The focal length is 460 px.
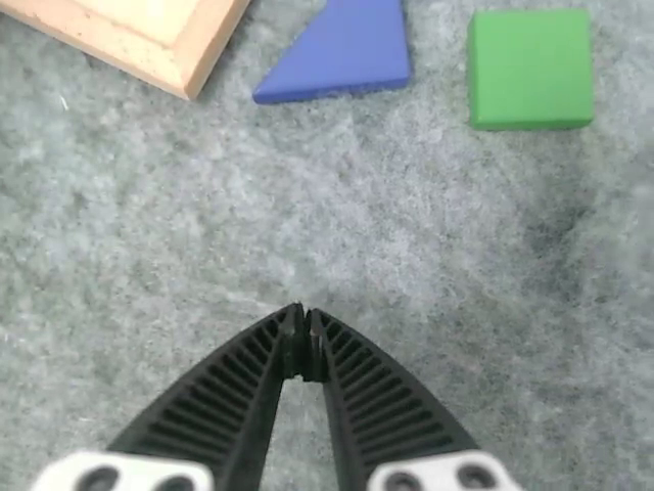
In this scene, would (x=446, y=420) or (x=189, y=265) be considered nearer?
(x=446, y=420)

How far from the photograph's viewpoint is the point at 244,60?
0.15 meters

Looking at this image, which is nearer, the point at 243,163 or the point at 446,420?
the point at 446,420

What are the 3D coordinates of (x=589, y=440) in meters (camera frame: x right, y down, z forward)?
(0.079, 0.059, 0.137)

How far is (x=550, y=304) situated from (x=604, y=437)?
42mm

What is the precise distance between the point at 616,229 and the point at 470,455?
0.10m

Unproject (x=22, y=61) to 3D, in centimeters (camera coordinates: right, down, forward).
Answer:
(-9.4, -5.6, 14.5)

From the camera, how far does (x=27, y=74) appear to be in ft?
0.47

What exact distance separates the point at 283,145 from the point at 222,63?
1.29 inches

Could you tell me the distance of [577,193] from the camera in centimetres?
14.5

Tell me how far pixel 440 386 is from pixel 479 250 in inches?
1.68

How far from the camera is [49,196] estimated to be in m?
0.14

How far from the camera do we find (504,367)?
0.14 metres

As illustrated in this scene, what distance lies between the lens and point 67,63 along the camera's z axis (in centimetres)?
14.5

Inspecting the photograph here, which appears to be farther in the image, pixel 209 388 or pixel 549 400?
pixel 549 400

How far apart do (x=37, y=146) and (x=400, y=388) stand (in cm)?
12.8

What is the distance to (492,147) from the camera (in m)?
0.15

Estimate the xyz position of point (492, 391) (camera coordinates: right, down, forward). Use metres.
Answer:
(0.051, 0.045, 0.138)

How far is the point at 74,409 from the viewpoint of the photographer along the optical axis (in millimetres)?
134

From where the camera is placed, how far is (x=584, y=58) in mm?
144

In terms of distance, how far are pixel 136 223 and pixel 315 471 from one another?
9.0cm
